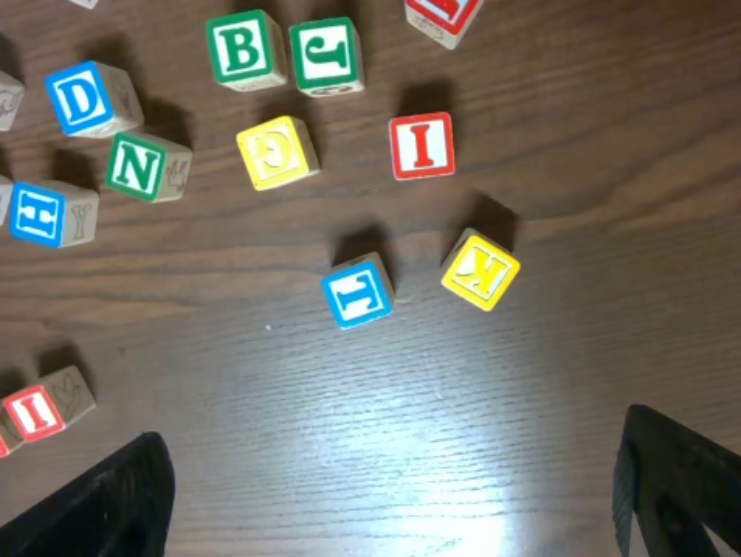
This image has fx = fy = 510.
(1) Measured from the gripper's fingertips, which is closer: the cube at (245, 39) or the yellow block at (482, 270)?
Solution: the yellow block
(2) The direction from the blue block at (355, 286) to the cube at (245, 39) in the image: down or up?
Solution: up
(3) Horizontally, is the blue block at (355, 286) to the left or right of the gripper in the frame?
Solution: left
